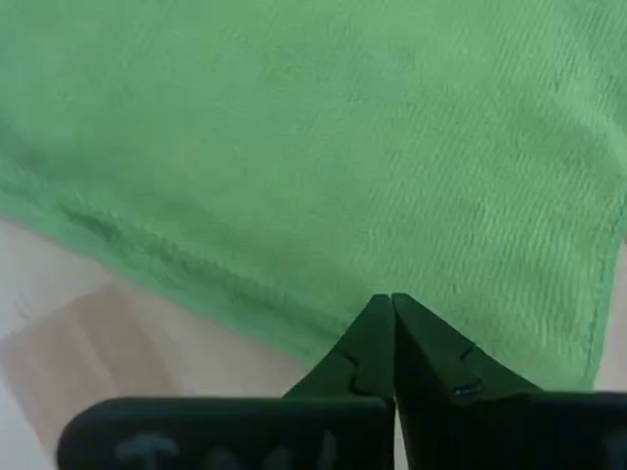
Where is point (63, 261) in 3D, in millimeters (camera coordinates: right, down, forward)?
(-67, 7, 119)

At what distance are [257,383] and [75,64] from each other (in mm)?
100

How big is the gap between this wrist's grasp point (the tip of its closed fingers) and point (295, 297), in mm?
26

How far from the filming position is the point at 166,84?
0.392 feet

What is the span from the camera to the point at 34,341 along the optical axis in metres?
0.118

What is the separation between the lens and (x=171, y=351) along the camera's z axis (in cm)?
11.9

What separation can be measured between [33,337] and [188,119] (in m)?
0.072

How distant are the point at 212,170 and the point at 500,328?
0.092m

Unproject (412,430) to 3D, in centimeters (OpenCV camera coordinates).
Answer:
(1.9, 3.8, 8.0)

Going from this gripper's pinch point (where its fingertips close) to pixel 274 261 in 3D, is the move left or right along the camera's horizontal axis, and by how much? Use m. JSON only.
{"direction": "left", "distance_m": 0.029}

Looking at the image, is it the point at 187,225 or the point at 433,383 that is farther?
the point at 187,225

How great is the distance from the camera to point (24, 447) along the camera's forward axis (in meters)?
0.118

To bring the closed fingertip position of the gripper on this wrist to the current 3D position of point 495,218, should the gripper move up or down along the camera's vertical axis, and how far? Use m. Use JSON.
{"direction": "up", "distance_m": 0.024}

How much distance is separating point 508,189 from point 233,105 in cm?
8.2

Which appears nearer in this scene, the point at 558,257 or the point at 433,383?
the point at 433,383

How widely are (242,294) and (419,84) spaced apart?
0.257 ft

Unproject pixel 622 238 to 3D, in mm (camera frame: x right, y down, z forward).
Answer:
(94, 1, 122)

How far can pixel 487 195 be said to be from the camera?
0.118m

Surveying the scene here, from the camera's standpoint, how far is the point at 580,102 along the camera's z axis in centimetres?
12.1

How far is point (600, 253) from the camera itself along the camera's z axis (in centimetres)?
12.0

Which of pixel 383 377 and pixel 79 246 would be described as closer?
pixel 383 377

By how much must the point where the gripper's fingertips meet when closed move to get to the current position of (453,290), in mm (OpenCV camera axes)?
(21, -3, 9)

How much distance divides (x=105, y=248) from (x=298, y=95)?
0.067m

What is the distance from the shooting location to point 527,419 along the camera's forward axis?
3.9 cm

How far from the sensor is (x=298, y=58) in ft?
0.396
